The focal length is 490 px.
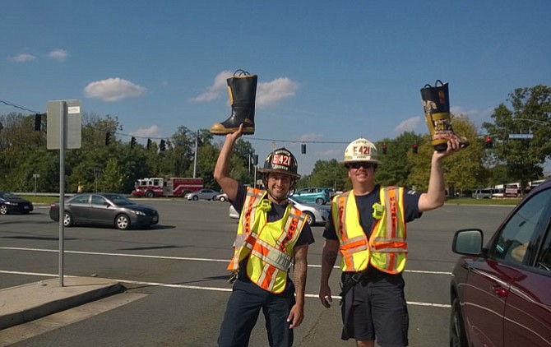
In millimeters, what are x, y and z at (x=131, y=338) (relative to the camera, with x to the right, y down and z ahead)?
(-1599, 1827, 5465)

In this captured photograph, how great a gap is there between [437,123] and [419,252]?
1067cm

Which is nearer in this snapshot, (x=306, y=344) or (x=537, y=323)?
(x=537, y=323)

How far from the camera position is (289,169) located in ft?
11.5

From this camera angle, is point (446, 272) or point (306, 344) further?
point (446, 272)

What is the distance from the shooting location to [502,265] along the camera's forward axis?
3137 mm

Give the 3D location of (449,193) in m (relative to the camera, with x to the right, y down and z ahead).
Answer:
(27.07, 3.14, 76.75)

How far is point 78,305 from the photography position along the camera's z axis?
6.96 meters

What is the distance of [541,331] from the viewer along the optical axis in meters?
2.12

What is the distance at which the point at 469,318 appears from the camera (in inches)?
137

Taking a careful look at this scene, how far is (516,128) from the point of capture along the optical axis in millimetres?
48812

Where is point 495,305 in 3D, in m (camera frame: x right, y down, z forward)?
(1.28, 0.77, 2.87)

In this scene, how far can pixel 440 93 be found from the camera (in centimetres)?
306

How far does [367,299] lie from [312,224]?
18035 mm

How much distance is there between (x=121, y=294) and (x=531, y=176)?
52778 millimetres

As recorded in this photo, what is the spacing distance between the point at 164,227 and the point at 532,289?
18837 millimetres

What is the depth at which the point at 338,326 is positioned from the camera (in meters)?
6.05

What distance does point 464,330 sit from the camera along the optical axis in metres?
3.69

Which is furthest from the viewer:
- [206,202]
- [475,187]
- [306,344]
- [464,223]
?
[475,187]

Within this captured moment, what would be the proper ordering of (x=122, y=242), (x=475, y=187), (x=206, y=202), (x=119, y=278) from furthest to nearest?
1. (x=475, y=187)
2. (x=206, y=202)
3. (x=122, y=242)
4. (x=119, y=278)

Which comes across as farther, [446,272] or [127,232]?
[127,232]

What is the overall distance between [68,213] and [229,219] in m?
8.40

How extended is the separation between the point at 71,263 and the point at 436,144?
9400 mm
